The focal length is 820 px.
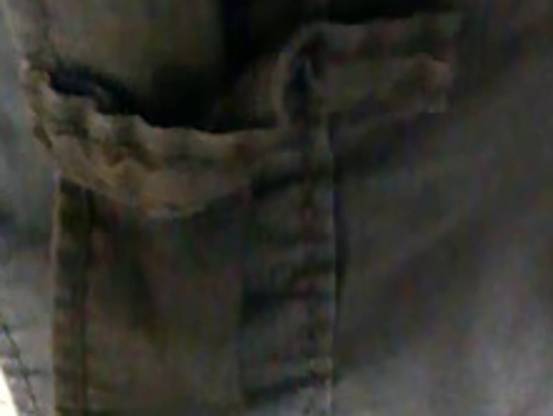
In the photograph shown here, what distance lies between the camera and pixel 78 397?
0.123 meters

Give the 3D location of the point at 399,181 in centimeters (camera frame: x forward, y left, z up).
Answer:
(12.1, -1.8, 0.4)

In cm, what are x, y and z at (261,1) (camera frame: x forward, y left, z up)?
(11.5, 0.1, 2.8)

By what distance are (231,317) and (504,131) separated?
0.049 m

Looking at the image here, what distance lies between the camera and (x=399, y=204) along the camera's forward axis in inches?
4.79

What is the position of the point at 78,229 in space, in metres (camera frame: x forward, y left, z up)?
(0.119, 0.027, -0.003)

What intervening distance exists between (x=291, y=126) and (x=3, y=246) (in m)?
0.044

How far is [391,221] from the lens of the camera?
12.2 centimetres

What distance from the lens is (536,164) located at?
11.9 centimetres

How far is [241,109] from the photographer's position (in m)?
0.115

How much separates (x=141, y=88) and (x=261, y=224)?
2.5cm

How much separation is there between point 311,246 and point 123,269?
0.027 m

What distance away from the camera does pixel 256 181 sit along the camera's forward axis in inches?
4.71

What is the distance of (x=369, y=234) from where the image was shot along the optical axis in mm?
123

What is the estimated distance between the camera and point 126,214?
118mm

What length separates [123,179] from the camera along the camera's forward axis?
0.380ft

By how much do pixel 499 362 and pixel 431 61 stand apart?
48mm

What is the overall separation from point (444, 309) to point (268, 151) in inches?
1.42
